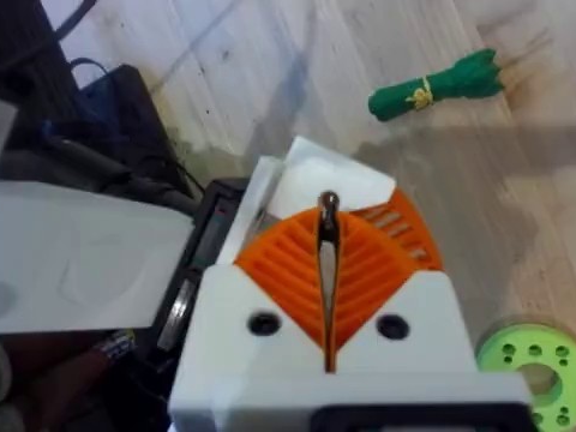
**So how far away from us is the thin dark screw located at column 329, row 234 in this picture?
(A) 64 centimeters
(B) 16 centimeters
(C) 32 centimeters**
B

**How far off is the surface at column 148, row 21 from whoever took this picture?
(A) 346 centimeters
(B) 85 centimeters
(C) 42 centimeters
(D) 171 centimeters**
C

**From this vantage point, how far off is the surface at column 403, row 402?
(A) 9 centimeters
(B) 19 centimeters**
A

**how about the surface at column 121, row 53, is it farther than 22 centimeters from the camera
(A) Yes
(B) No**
A

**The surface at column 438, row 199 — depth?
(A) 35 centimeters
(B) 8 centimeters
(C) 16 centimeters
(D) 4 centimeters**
A

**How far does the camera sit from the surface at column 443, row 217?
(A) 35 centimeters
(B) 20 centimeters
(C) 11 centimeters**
A

